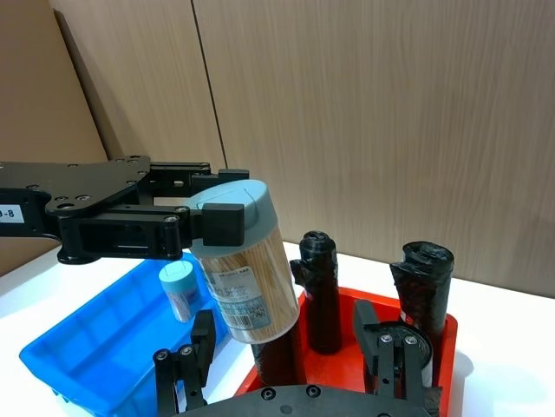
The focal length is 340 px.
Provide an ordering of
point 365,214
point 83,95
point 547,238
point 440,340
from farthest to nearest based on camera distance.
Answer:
point 83,95, point 365,214, point 547,238, point 440,340

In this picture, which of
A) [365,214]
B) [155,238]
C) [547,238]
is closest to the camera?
[155,238]

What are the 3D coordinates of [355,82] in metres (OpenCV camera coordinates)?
(0.110, -0.177, 0.476)

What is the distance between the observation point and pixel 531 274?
46.9 centimetres

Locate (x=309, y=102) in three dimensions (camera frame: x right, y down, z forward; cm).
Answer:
(5.1, -16.5, 52.6)

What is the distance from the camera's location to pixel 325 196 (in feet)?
1.930

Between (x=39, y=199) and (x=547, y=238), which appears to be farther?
(x=547, y=238)

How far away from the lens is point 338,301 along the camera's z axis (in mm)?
403

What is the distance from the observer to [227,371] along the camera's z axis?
16.97 inches

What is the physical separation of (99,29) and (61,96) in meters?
0.180

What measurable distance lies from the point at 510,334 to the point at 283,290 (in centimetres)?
39.3

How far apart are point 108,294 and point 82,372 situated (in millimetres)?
104

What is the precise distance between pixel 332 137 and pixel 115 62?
494mm

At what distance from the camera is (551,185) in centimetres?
40.9

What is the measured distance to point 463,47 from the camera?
1.288 feet

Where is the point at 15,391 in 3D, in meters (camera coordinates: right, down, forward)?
(-0.347, 0.242, 0.451)

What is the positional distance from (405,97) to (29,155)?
74.7cm

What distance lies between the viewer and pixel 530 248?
455 mm

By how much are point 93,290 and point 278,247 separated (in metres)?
0.570

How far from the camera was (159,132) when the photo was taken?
28.83 inches

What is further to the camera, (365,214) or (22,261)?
(22,261)

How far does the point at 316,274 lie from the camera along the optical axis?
0.373 metres

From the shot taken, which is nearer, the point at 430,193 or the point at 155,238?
the point at 155,238
